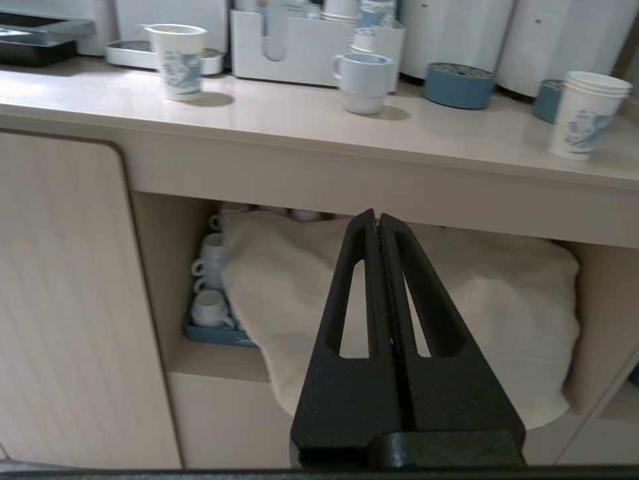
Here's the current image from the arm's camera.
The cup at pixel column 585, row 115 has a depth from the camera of 53.2 cm.
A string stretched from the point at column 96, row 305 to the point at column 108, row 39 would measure 45.7 cm.
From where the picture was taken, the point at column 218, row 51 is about 77.4 cm away.
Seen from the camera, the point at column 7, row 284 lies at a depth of 71.9 cm.
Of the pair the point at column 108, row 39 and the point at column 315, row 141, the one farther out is the point at column 108, row 39.
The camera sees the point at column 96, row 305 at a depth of 72.7 cm.
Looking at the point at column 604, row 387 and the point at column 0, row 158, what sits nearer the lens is the point at column 0, row 158.
